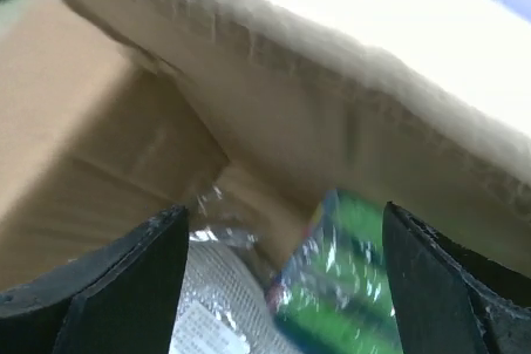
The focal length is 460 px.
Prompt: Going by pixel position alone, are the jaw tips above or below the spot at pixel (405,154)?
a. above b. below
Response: b. below

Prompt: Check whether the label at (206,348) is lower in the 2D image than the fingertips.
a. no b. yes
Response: b. yes

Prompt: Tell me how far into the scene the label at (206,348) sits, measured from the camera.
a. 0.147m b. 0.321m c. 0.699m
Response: b. 0.321m

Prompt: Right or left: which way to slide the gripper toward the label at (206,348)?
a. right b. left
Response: b. left

